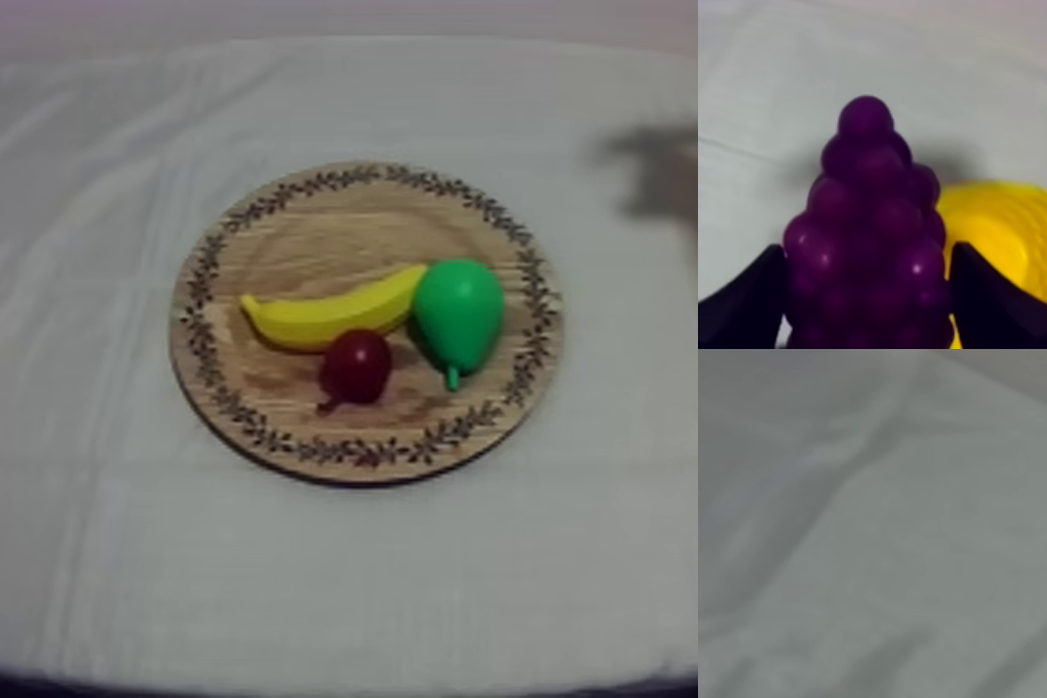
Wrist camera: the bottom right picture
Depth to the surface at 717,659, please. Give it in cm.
37.2 cm
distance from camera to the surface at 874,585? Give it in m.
0.442 m
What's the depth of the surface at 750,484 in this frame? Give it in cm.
48.5 cm
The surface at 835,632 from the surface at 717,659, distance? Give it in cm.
6.5 cm
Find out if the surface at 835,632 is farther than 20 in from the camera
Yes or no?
no
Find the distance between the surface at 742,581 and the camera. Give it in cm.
41.9 cm
